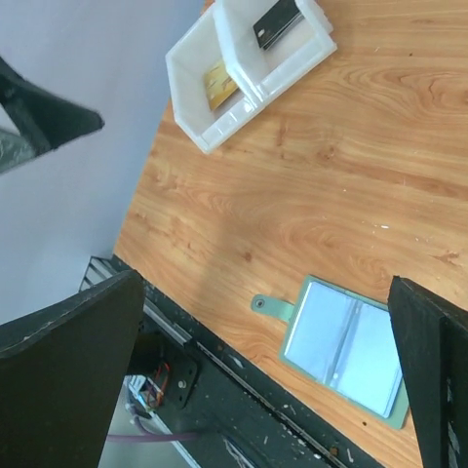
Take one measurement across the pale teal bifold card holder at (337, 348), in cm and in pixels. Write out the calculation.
Physical size: about 10.4 cm
Edge pixels: (316, 381), (366, 298)
Apparent size = sqrt((366 - 316)^2 + (381 - 298)^2) = 97 px
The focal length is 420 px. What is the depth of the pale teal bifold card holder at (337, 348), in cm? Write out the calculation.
Depth = focal length * physical size / apparent size = 420 * 10.4 / 97 = 45.0 cm
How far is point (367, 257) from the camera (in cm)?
44.6
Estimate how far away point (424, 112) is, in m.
0.439
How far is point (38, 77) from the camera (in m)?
0.677
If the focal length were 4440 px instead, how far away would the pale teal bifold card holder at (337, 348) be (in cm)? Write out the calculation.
Depth = focal length * physical size / apparent size = 4440 * 10.4 / 97 = 476.0 cm
